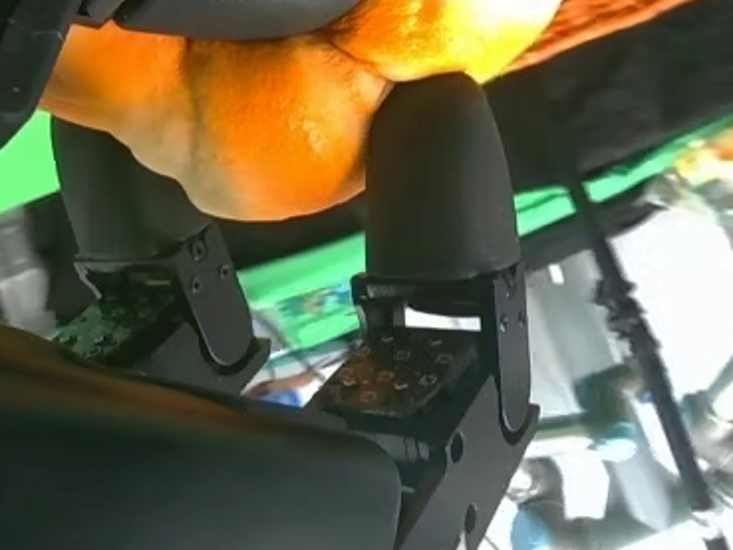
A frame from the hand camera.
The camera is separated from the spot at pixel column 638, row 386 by 1526 mm.
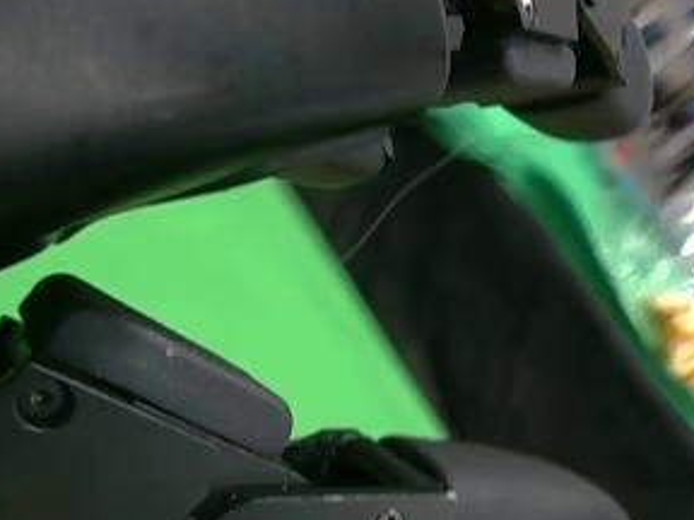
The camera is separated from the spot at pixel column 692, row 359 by 989 mm.
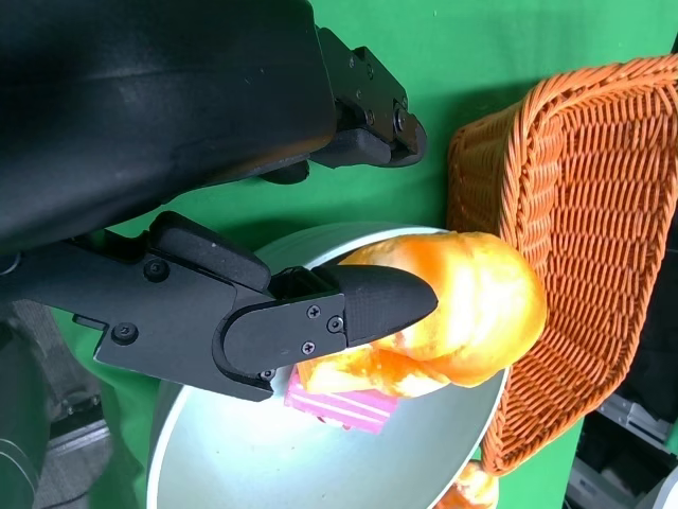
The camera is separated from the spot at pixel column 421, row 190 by 290 mm.
